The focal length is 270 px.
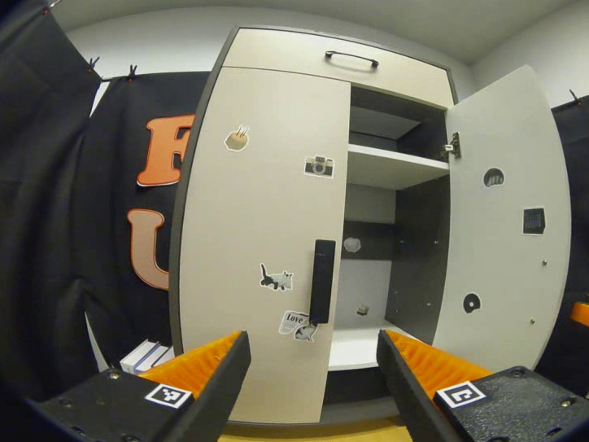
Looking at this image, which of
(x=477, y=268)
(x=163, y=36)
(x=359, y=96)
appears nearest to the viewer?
(x=477, y=268)

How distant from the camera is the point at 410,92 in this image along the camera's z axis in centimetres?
45.8

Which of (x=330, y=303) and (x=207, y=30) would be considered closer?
(x=330, y=303)

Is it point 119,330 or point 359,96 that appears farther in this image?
point 119,330

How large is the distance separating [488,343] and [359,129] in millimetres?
671

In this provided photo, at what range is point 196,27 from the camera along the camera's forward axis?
1267 mm

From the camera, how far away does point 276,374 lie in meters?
0.38

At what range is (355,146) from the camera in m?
0.45

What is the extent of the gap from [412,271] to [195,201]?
0.54 metres

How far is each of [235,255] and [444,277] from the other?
413 millimetres

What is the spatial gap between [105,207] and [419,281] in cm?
107.8

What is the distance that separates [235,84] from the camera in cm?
40.6

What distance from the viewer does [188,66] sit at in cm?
125.5

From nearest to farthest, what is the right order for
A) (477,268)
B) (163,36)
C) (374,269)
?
(477,268) < (374,269) < (163,36)

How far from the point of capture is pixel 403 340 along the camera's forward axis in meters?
0.12

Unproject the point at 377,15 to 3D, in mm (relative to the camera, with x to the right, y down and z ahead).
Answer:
(645, -1938, 1432)

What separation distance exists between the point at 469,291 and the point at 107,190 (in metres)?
1.16

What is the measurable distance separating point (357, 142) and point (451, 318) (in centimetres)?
58.0

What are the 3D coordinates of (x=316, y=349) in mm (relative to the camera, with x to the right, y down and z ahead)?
(32, 251, 396)

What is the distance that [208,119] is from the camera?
1.289 feet

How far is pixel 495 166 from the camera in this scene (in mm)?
326

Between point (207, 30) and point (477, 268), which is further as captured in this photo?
point (207, 30)

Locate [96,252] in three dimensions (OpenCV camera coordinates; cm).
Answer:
(-75.8, 14.7, 77.4)
